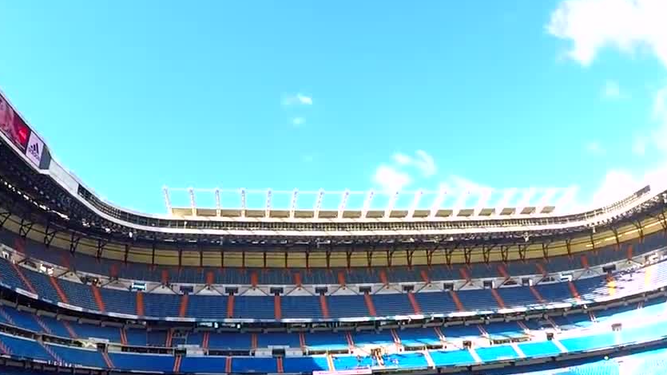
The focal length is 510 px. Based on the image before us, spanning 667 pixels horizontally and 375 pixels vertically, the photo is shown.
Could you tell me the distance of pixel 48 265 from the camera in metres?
44.2

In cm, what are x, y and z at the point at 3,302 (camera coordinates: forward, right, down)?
(3810, -2618, 915)

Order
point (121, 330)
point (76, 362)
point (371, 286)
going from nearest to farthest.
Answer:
point (76, 362) < point (121, 330) < point (371, 286)

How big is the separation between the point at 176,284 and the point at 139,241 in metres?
6.02

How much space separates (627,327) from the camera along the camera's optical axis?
156 feet

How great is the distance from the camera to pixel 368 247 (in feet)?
182

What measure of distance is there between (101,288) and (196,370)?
1280 cm

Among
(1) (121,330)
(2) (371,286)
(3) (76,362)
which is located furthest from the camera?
(2) (371,286)

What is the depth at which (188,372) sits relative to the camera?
44130mm

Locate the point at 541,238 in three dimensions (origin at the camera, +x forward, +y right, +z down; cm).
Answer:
(5613, 2230, 568)

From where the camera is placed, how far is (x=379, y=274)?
57.4m

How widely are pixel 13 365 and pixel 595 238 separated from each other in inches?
2240

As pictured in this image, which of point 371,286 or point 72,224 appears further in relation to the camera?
point 371,286

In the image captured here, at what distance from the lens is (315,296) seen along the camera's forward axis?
5413 centimetres

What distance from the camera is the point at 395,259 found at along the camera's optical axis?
58358 millimetres

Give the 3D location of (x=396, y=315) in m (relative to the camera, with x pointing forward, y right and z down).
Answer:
(52.07, 6.40, 13.26)

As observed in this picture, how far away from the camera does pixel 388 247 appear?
5610 centimetres

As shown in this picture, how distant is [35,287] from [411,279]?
37425 mm

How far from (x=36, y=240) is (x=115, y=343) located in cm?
1198

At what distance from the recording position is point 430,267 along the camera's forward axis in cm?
5851

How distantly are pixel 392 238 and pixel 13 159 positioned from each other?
34284 millimetres

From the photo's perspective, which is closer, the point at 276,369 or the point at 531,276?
the point at 276,369
